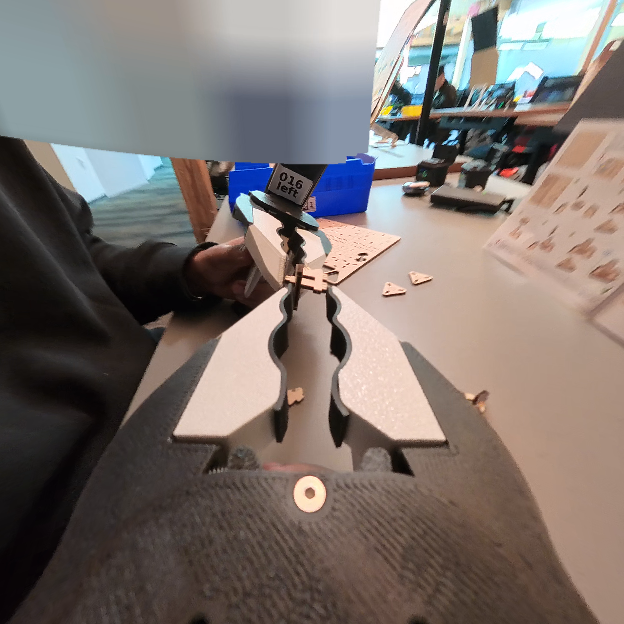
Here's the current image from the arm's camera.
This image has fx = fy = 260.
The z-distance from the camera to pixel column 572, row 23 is 440.4 cm.
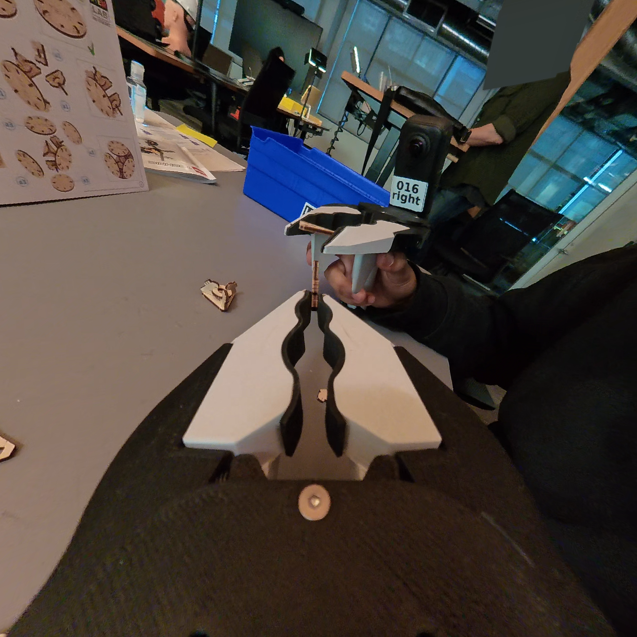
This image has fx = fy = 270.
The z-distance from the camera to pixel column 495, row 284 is 382.4 cm.
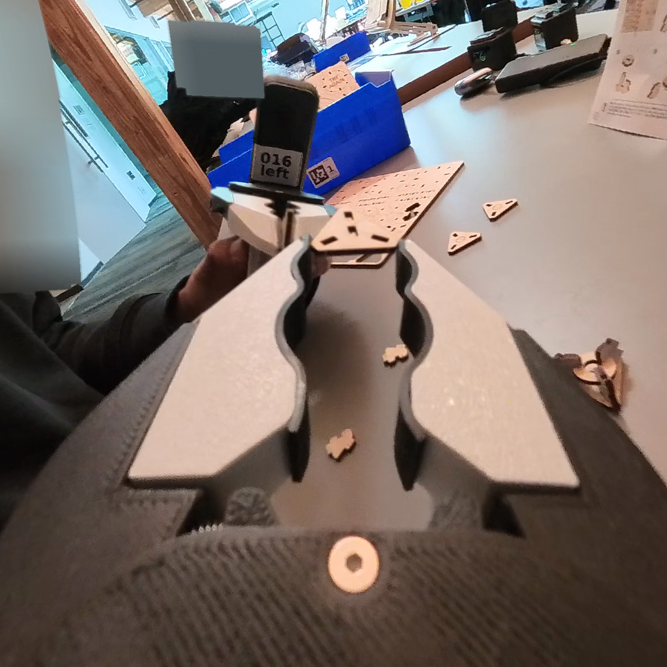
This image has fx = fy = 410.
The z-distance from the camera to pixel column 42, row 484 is 6.8 cm.
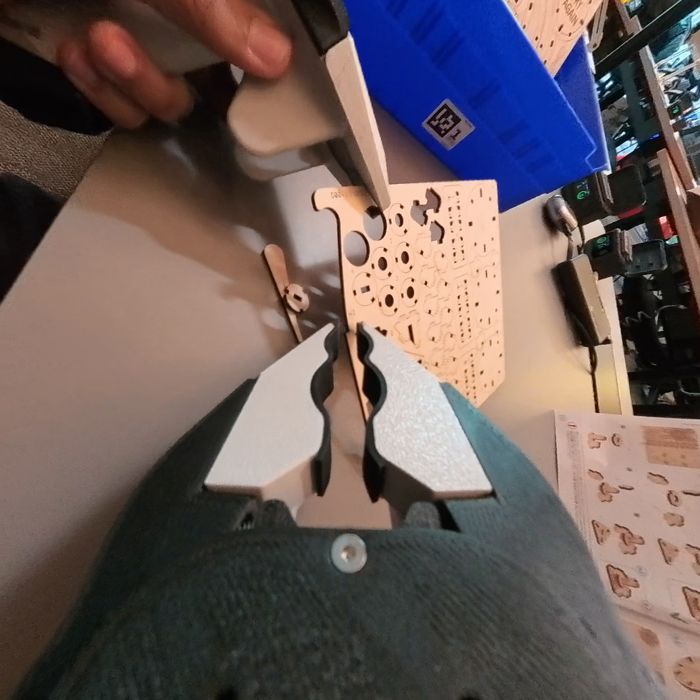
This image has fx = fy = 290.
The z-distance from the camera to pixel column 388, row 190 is 14.7 cm.
